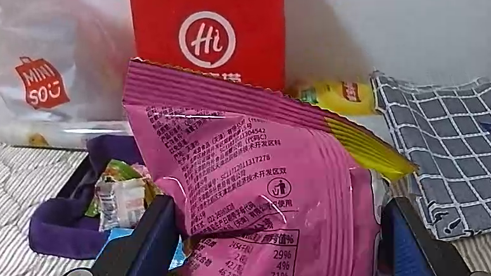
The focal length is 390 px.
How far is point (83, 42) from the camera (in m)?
0.534
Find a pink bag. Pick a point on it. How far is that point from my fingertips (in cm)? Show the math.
Where the fingertips would meet: at (285, 210), depth ≈ 12.9 cm
Pink bag: at (275, 202), depth ≈ 10.2 cm
Ahead = object depth - fingertip depth = 10.2 - 12.9 = -2.7 cm
Right of the fingertips ≈ -0.3 cm
Down from the fingertips ≈ -1.0 cm
Distance = √(ahead² + right² + down²) = √((-2.7)² + (-0.3)² + (-1.0)²) = 2.9 cm
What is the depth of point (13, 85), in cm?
54.8
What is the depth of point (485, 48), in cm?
68.0
